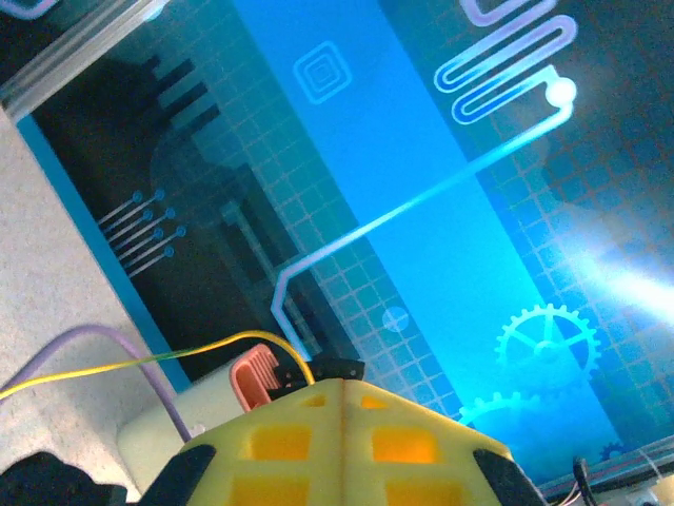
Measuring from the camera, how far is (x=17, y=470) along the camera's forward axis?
0.22 m

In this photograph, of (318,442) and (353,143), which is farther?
(353,143)

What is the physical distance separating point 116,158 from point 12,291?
0.948 feet

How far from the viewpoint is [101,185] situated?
2.376 feet

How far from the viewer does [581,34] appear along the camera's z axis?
22.16 inches

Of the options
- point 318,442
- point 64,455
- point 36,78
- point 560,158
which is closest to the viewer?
point 318,442

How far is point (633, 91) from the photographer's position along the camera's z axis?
1.845ft

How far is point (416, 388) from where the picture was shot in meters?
0.68

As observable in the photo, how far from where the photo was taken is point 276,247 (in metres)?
0.69

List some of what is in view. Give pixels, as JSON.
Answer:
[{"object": "yellow cable", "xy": [138, 361]}]

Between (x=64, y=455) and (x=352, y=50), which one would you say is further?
(x=352, y=50)

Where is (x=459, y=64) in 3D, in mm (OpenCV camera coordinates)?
(180, -274, 596)

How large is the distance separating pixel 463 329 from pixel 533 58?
0.41 metres

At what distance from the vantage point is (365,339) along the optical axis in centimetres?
68.5

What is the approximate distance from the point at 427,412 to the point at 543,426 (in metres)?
0.71

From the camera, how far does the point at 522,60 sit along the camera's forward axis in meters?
0.58

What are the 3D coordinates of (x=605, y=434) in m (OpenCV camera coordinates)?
(0.423, 0.287, 0.639)

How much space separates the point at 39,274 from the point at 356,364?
1.516 ft
